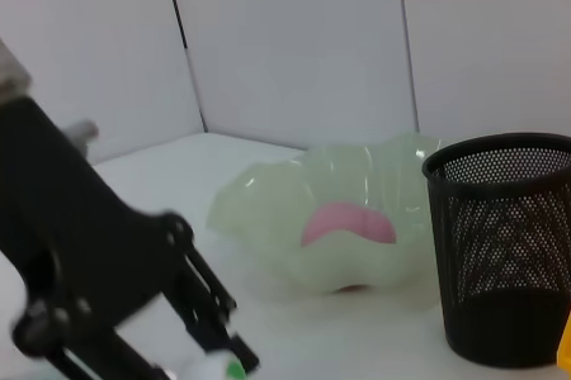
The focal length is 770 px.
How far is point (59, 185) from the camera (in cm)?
27.9
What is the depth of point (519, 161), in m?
0.428
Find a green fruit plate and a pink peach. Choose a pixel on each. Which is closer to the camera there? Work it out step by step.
Green fruit plate: at (265, 204), depth ≈ 59.6 cm
Pink peach: at (345, 223), depth ≈ 49.8 cm
Comparison: 49.8 < 59.6
Closer to the camera: pink peach
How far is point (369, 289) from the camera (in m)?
0.512
